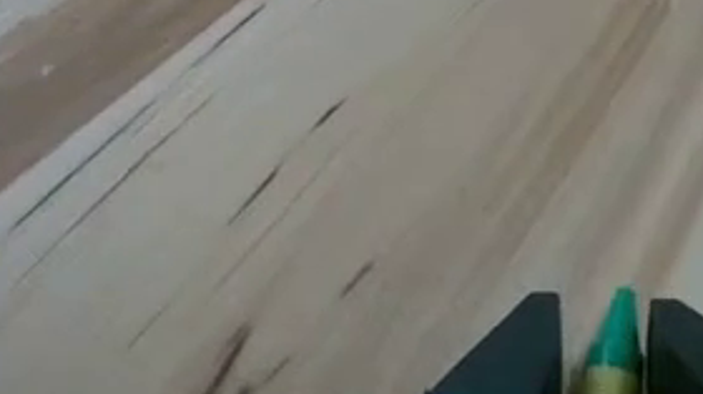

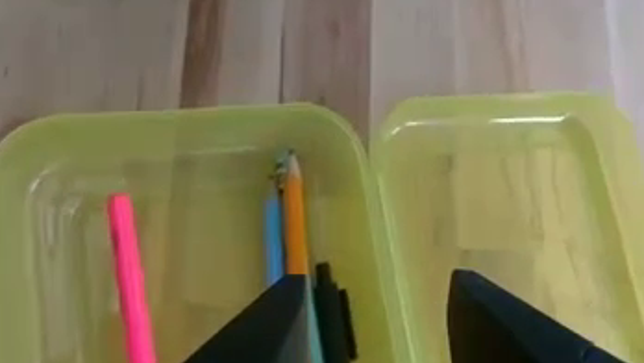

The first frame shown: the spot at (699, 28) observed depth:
11 cm
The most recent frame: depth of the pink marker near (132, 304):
23 cm
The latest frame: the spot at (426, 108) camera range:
29 cm
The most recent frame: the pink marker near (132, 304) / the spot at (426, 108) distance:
16 cm
